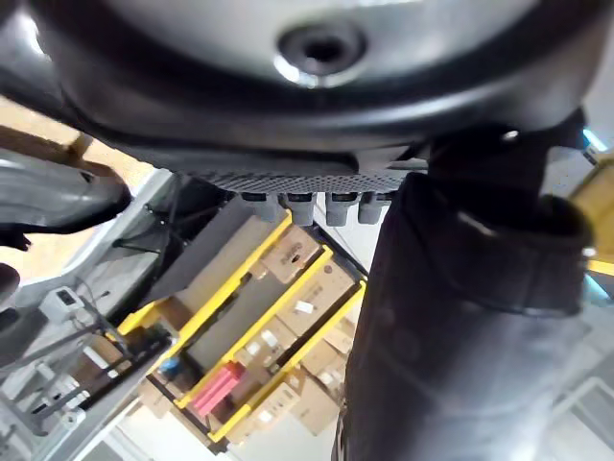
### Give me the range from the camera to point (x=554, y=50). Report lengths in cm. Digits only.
4.0

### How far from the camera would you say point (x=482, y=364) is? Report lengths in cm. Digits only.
5.0

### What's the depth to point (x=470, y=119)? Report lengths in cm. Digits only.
4.7

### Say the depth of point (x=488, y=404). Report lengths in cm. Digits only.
5.2

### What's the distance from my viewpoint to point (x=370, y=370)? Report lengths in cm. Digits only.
6.5

